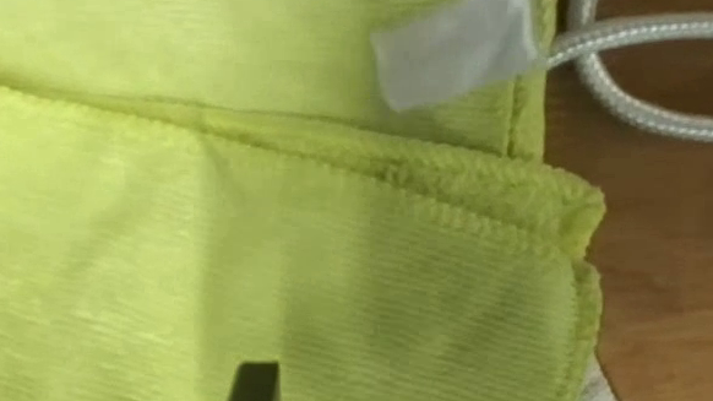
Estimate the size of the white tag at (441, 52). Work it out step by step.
True size ≈ 3.3 cm
Opposite edges: (378, 77), (531, 18)
Size in pixels = √((531 - 378)² + (77 - 18)²) = 164 px
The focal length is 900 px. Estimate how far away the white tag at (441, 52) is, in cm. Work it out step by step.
Depth = focal length · true size / size in pixels = 900 · 3.3 / 164 = 18.1 cm
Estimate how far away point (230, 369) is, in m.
0.19
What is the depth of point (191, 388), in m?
0.19
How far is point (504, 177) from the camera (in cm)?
18.6
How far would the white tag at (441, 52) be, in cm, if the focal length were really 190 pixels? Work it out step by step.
Depth = focal length · true size / size in pixels = 190 · 3.3 / 164 = 3.8 cm
